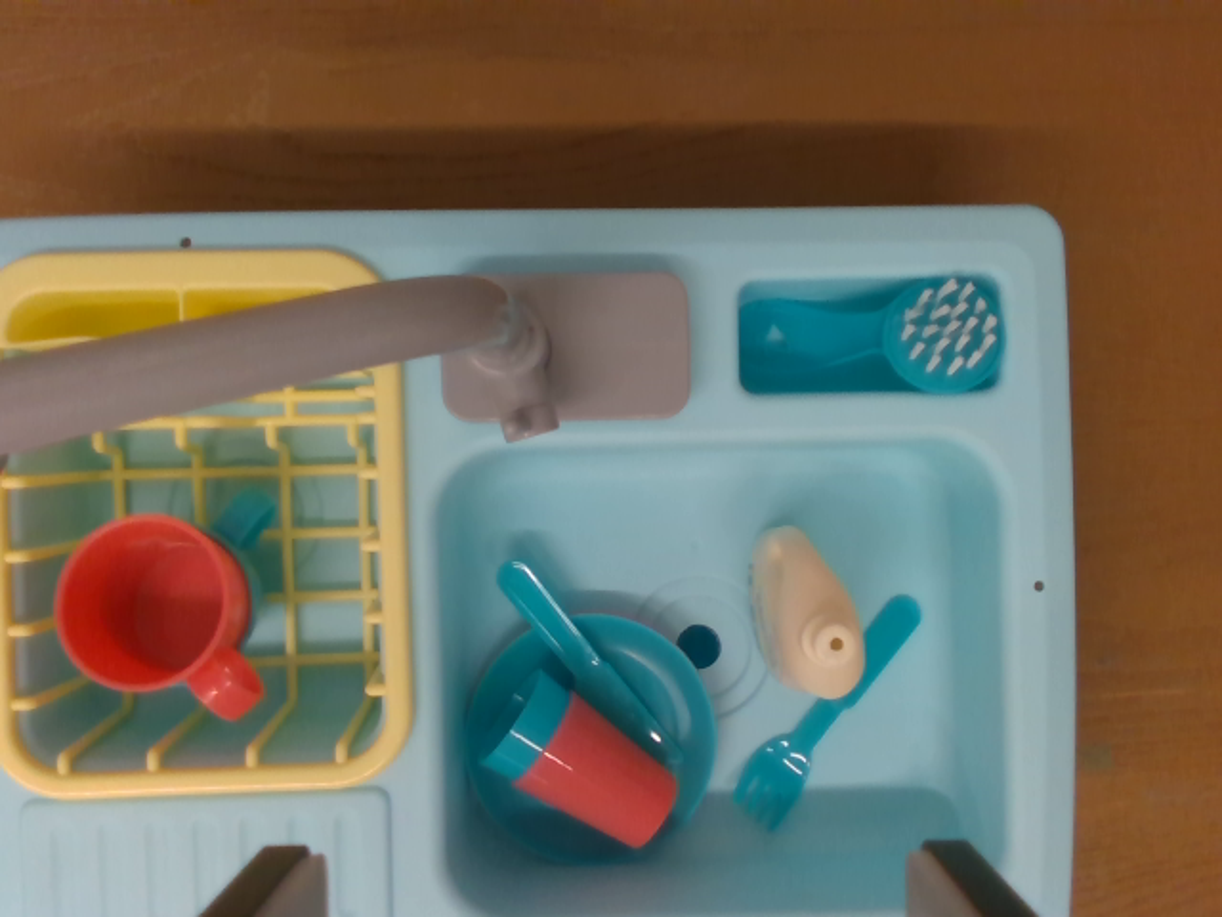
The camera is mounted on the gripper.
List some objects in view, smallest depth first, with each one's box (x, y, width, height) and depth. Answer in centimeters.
gray toy faucet: [0, 277, 558, 178]; 21.4 cm
beige bottle: [750, 527, 115, 172]; 37.9 cm
blue brush: [741, 277, 263, 117]; 40.1 cm
red and blue cup: [483, 671, 195, 177]; 42.2 cm
red cup: [55, 514, 208, 206]; 42.7 cm
blue toy sink: [0, 208, 1075, 709]; 45.0 cm
blue plate: [464, 615, 252, 249]; 45.6 cm
yellow dish rack: [0, 250, 412, 547]; 46.1 cm
blue fork: [733, 596, 187, 235]; 46.4 cm

